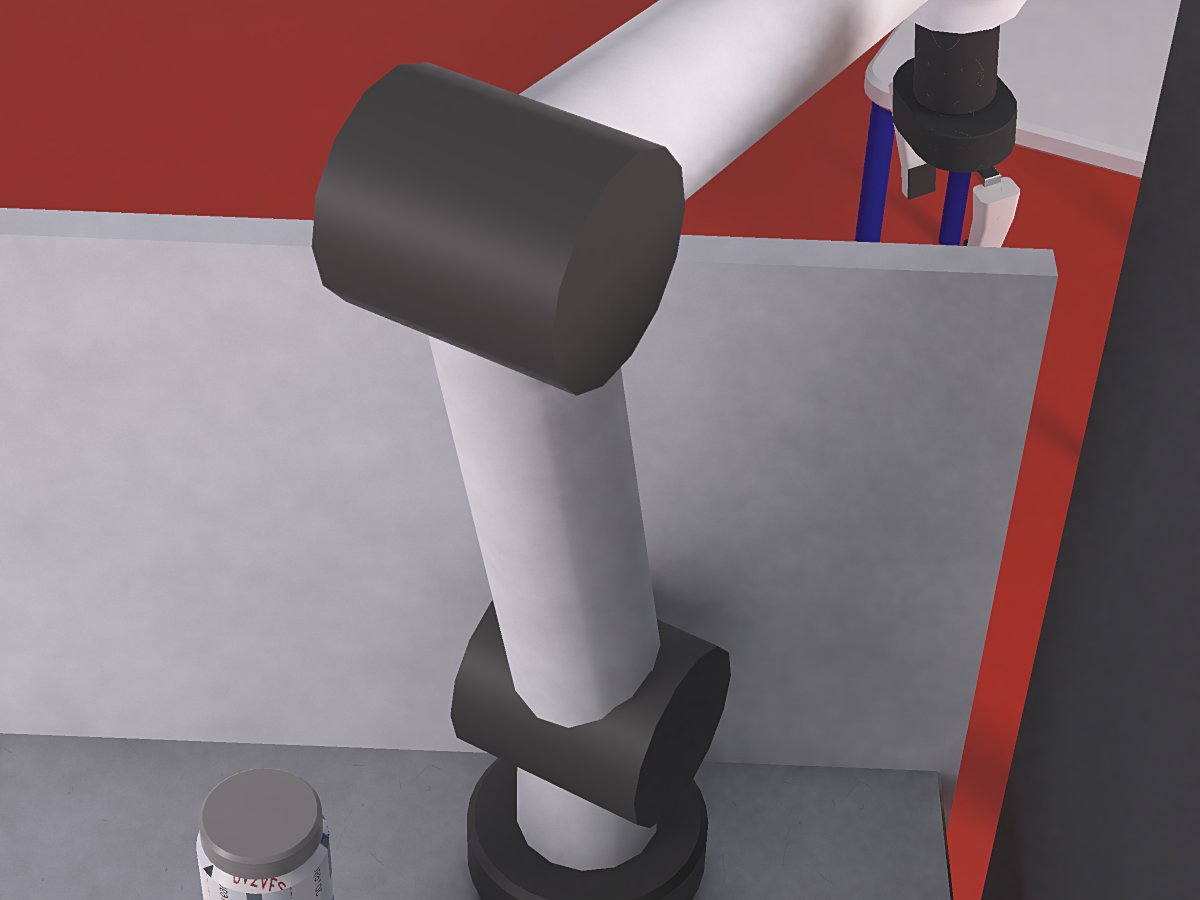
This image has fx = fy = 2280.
Measured point to point, the jar near (264, 839) and the spot at pixel (650, 240) are 357 mm apart.
Measured point to point, the spot at pixel (167, 626) and the spot at pixel (1012, 117) are 539 mm apart.
Measured point to point, the spot at pixel (853, 145) and the spot at pixel (204, 1) are 984 mm apart.
Measured point to point, the spot at pixel (474, 720) and the spot at pixel (573, 569) are 164 mm apart.
Seen from the camera, the jar near (264, 839) lies at a depth of 1025 mm.
The z-distance from the camera to the spot at pixel (167, 626) is 1191 mm.
Ranking the spot at pixel (853, 145) and the spot at pixel (573, 569) by depth, the farther comes out as the spot at pixel (853, 145).
